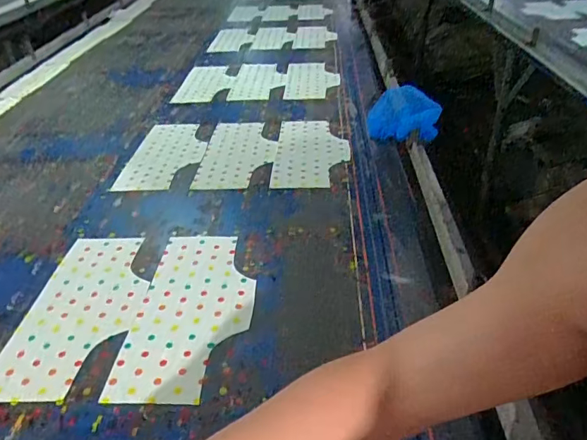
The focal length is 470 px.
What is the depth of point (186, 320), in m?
0.692
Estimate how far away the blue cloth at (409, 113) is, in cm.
110.1
